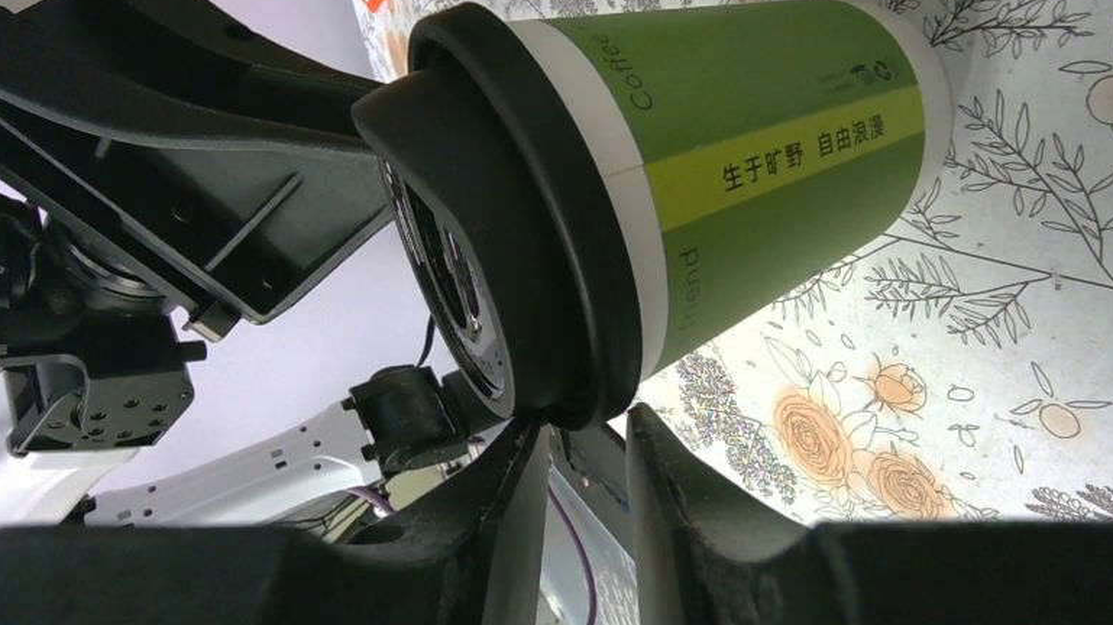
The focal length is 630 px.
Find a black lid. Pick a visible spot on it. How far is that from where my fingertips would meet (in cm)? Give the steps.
Where the fingertips would meet: at (588, 409), depth ≈ 14.9 cm
Black lid: at (502, 206), depth ≈ 9.2 cm
Forward = object depth − fingertip depth = 9.2 − 14.9 = -5.7 cm
Right of the fingertips ≈ -1.2 cm
Down from the fingertips ≈ -3.7 cm
Distance = √(forward² + right² + down²) = √((-5.7)² + (-1.2)² + (-3.7)²) = 6.9 cm
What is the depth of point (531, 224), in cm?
9.3
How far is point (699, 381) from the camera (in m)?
0.305
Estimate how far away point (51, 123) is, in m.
0.166
